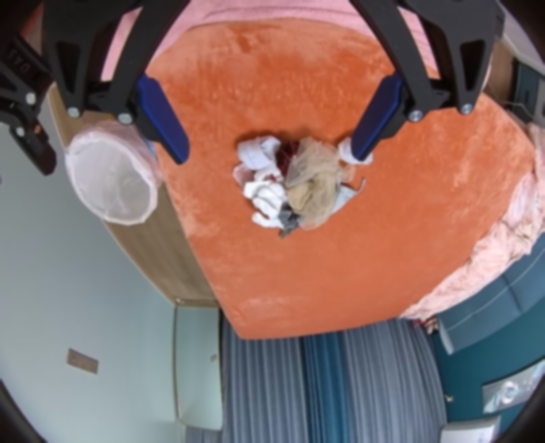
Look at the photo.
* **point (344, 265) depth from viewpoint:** 0.70 meters
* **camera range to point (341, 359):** 1.65 meters
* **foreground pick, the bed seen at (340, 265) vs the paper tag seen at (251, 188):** the paper tag
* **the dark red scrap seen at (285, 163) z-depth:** 0.33 meters
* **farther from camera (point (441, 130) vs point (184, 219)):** point (184, 219)
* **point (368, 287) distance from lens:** 0.88 meters
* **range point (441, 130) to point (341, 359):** 2.07 meters
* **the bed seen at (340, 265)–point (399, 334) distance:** 1.96 meters
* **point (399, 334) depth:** 1.77 meters
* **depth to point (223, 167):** 0.38 meters
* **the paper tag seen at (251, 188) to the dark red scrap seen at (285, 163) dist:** 0.08 meters
